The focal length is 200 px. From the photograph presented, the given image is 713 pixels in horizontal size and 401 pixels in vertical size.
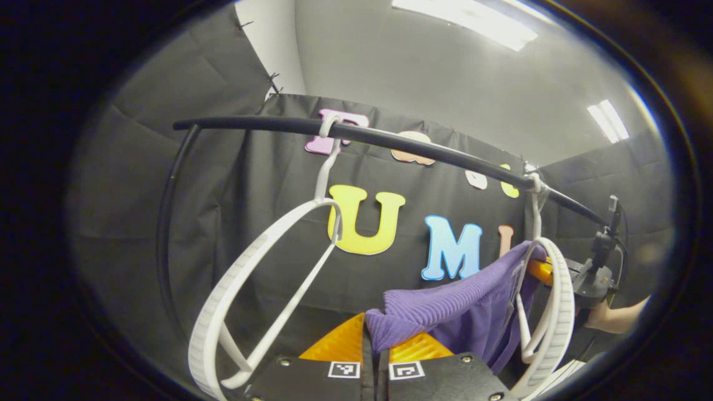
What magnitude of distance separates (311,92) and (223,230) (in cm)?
212.5

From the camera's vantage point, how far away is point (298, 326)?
63.5cm

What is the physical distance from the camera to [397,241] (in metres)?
0.81

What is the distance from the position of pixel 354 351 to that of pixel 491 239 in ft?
3.61

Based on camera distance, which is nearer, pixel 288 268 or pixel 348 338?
pixel 348 338

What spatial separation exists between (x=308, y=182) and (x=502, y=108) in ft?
8.45

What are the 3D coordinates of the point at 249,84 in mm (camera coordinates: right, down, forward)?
(-602, -735, 805)

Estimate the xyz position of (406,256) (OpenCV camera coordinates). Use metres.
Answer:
(0.212, 0.268, 0.794)

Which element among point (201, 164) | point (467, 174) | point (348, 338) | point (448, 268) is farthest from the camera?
point (467, 174)

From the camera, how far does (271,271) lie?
706 millimetres

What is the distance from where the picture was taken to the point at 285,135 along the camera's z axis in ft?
2.93

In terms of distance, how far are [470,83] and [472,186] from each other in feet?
5.52

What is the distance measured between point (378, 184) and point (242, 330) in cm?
100.3

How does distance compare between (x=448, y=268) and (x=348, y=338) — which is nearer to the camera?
(x=348, y=338)

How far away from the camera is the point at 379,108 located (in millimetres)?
1069

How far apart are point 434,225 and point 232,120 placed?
0.86m

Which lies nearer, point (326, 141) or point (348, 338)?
point (348, 338)

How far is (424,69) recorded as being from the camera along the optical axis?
1.63 meters

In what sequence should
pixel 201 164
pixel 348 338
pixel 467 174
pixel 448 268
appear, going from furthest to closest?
1. pixel 467 174
2. pixel 448 268
3. pixel 201 164
4. pixel 348 338

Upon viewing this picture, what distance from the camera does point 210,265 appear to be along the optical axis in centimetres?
63.2

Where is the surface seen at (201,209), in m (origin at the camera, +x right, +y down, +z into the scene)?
(-0.620, 0.029, 0.620)

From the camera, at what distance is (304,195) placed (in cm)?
82.7

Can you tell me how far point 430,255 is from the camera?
78.6 cm
